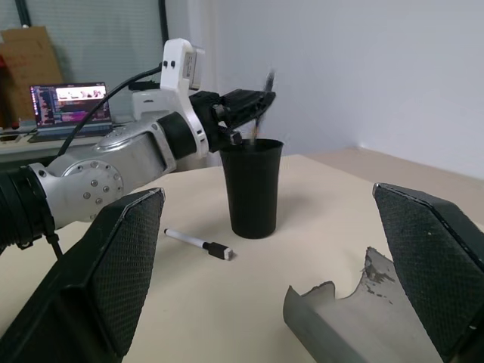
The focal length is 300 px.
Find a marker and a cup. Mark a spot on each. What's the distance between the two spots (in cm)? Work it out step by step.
Marker: at (221, 251), depth ≈ 33.8 cm
Cup: at (251, 196), depth ≈ 35.3 cm
Gap across the image ≈ 7.1 cm
Depth gap = 35.3 - 33.8 = 1.5 cm
Straight-line distance = √(gap across the image² + depth gap²) = √(7.1² + 1.5²) = 7.3 cm
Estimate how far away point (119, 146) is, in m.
0.265
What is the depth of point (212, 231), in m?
0.405
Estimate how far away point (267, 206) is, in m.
0.369
